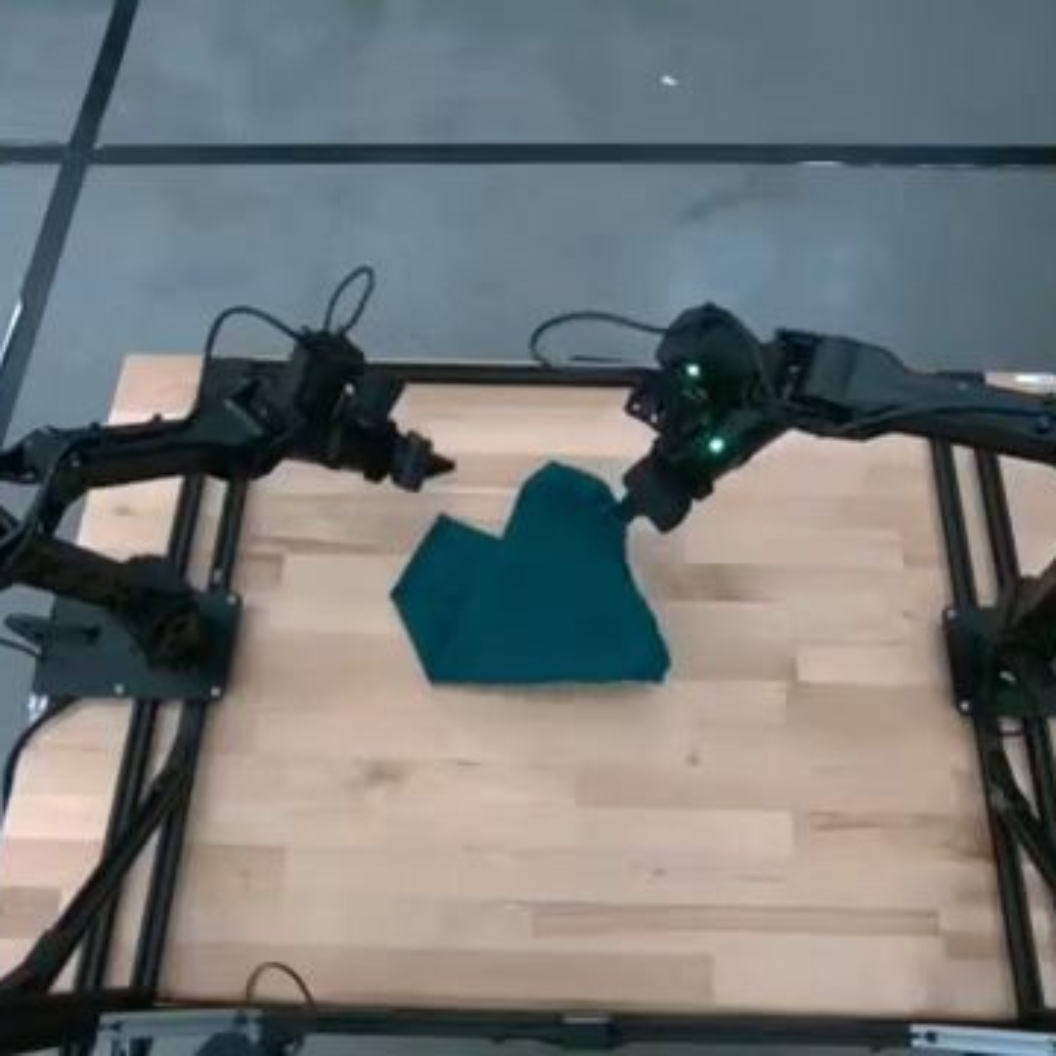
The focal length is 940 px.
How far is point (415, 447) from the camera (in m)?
0.926
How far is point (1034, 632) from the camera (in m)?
0.898
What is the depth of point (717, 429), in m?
0.798
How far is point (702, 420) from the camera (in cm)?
80.3
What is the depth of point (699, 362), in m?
0.742
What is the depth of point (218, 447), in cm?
83.3
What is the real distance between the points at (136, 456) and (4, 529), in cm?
11.4
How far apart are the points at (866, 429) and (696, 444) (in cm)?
14.9
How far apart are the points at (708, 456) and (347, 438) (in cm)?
37.6
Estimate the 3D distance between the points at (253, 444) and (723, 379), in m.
0.427
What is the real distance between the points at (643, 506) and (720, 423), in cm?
9.9
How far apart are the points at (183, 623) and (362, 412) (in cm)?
27.8
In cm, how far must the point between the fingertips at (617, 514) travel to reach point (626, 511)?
1.7
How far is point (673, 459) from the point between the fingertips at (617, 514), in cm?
9.7
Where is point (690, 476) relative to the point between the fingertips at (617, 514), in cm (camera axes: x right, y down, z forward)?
6.1, -3.2, -7.3
